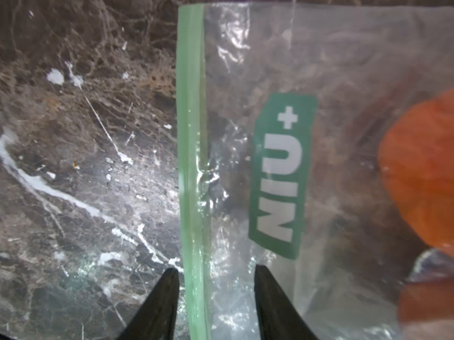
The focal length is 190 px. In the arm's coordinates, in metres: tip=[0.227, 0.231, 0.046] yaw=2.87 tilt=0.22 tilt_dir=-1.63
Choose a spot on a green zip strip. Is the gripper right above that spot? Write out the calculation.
Green zip strip: pixel (189, 235)
Going straight down, the gripper lands at: (220, 234)
Gap right in the image: about -0.021 m
Gap up in the image: about -0.001 m
Image right, in the arm's axes = (cos(yaw), sin(yaw)) = (cos(2.87), sin(2.87)) = (-0.963, 0.268)
Image up, in the arm's axes = (-sin(yaw), cos(yaw)) = (-0.268, -0.963)
Move = gap right * image right + gap up * image up = -0.021 * (-0.963, 0.268) + (-0.001) * (-0.268, -0.963) = (0.020, -0.005) m
New position = tip + move = (0.227, 0.231) + (0.020, -0.005) = (0.247, 0.226) m
Length of the move = sqrt(0.020^2 + (-0.005)^2) = 0.021 m
Lined up (within 0.02 m)? 0.021 >= 0.02, so no
